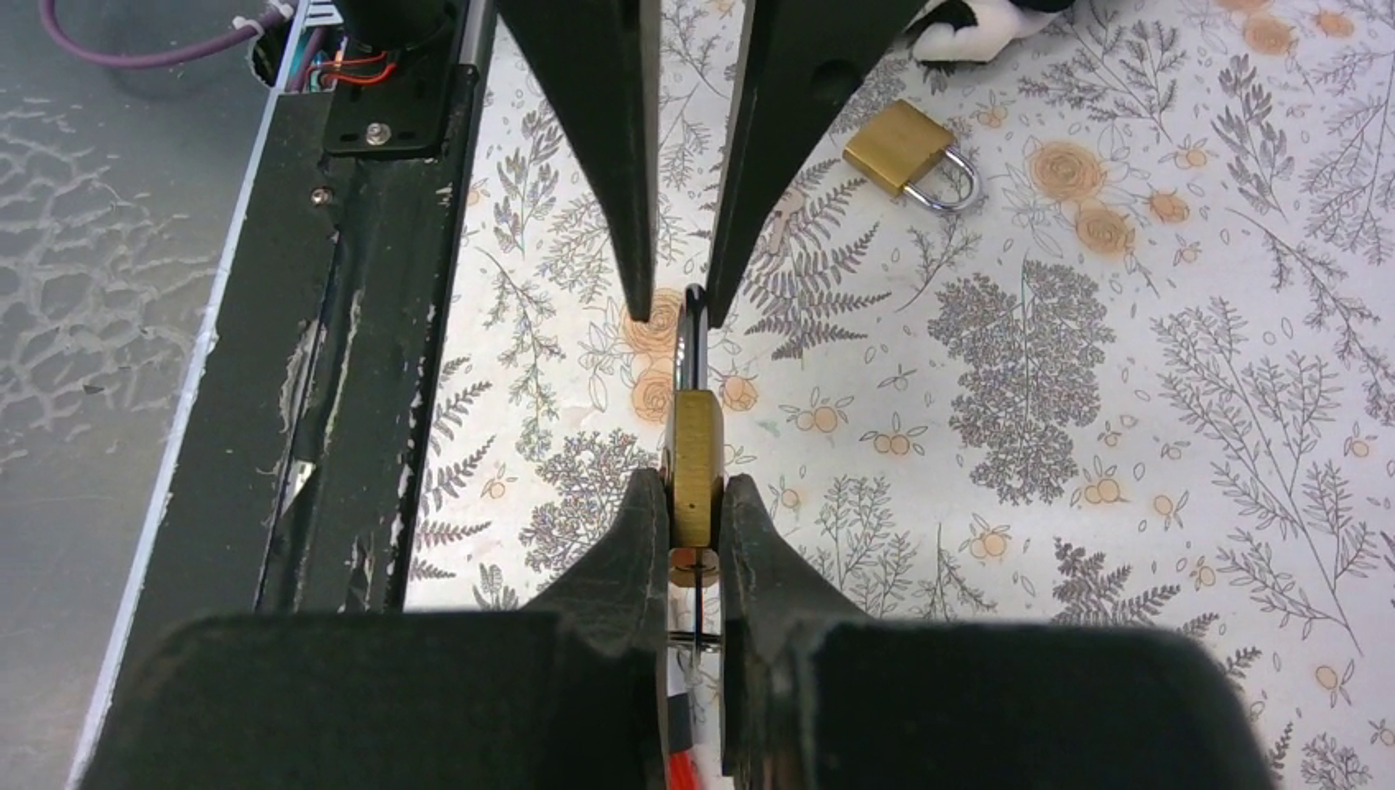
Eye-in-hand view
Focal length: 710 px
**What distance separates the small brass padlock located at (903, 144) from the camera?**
Approximately 0.38 meters.

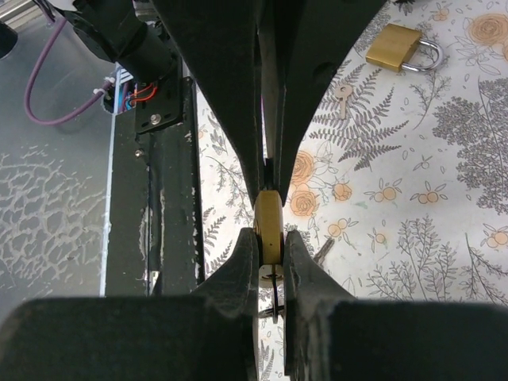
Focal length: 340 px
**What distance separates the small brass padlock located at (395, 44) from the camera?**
Approximately 0.35 meters.

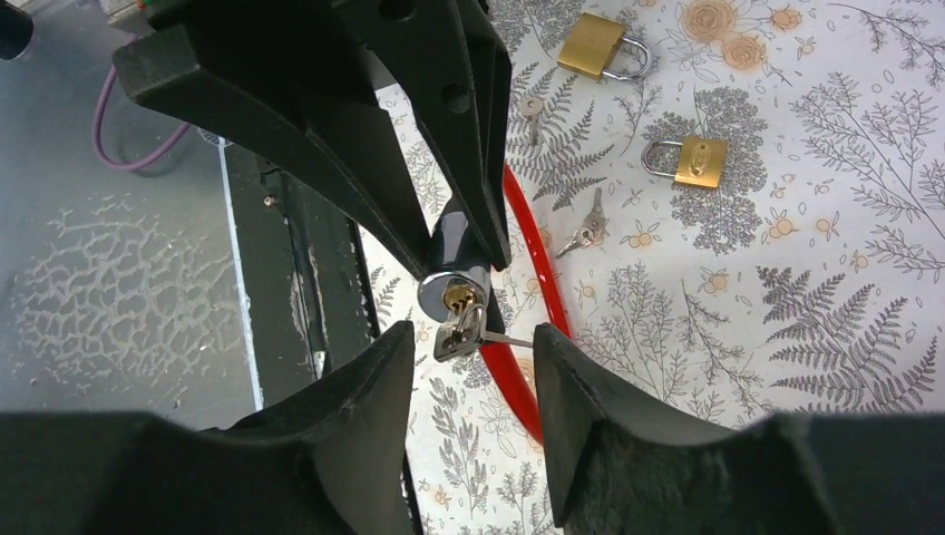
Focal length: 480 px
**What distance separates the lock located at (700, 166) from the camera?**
Approximately 0.35 meters.

